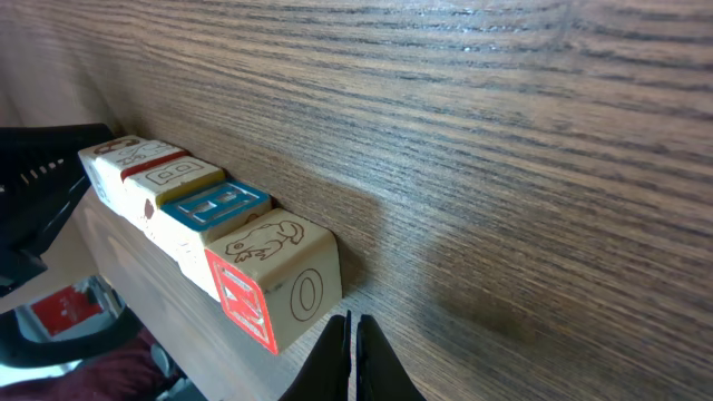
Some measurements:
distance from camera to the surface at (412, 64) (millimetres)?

73 mm

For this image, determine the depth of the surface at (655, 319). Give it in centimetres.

6.3 cm

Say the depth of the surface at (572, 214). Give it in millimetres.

65 mm

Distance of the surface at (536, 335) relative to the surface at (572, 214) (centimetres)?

3.3 cm

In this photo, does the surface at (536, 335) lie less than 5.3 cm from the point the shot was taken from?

no

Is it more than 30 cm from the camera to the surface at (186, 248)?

no

